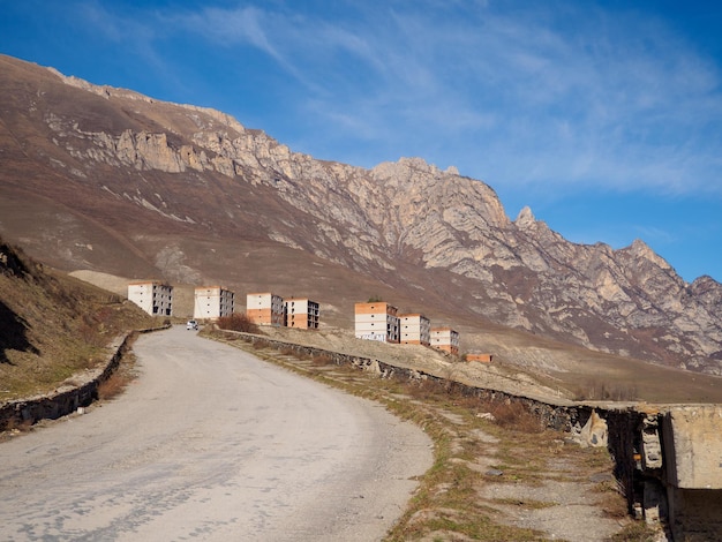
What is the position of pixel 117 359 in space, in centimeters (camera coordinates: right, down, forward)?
(-1108, 401, 2941)

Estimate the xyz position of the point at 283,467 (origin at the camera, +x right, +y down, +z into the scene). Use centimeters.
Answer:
(-136, 343, 1130)

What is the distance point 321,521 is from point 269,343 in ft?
128

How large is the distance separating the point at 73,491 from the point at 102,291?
7411 cm

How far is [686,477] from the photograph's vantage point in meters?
6.01

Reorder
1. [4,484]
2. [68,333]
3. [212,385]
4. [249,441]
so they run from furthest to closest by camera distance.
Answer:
[68,333], [212,385], [249,441], [4,484]

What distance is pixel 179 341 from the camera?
4694 centimetres

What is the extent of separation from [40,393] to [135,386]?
627cm

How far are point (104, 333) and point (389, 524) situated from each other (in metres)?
35.9

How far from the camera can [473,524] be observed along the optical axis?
24.7ft

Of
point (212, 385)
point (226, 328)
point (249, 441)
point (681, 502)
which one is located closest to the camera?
point (681, 502)

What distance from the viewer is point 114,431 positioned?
14680mm

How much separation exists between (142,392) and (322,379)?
818 centimetres

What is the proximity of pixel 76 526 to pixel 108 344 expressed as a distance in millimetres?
28534

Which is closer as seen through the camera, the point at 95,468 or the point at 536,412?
the point at 95,468

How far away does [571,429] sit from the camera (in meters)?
13.3

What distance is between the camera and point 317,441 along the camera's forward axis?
46.2 ft

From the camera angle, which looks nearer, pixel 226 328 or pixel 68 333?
pixel 68 333

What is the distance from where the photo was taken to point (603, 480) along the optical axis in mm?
9133

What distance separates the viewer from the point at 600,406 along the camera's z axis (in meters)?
11.8

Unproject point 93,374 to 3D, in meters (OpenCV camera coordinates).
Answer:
(-9.10, 3.52, 22.08)

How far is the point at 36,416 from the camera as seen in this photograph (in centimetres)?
1565

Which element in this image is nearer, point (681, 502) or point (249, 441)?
point (681, 502)
